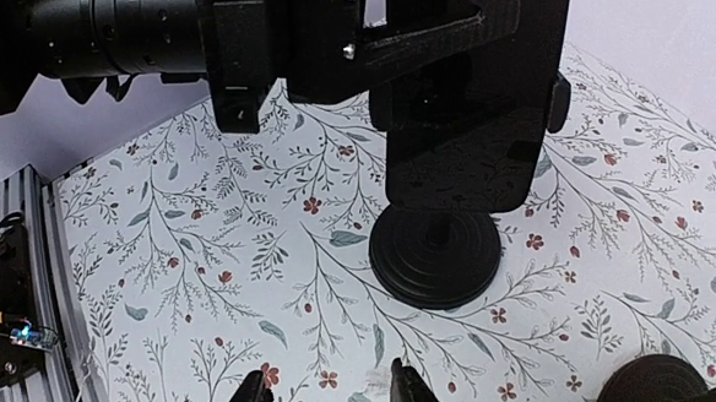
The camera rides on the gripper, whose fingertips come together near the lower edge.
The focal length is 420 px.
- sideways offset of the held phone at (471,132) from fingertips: right by 61 mm
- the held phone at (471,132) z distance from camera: 168 mm
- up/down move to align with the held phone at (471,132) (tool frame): up by 31 mm
